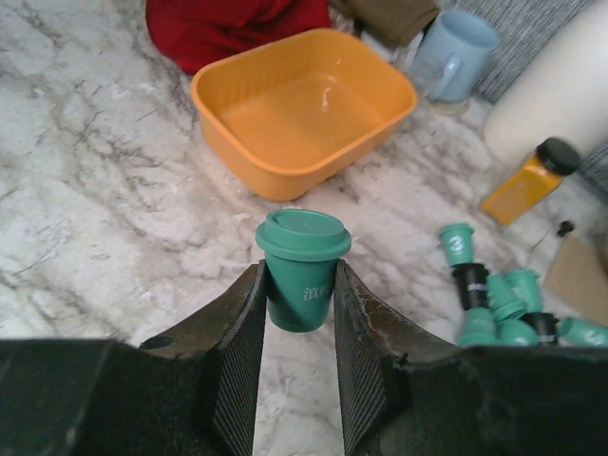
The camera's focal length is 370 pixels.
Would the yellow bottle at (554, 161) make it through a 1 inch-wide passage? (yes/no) no
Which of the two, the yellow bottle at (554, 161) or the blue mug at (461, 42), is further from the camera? the blue mug
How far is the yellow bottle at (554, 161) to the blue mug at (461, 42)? 21 centimeters
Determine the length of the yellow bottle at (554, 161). 11 centimeters
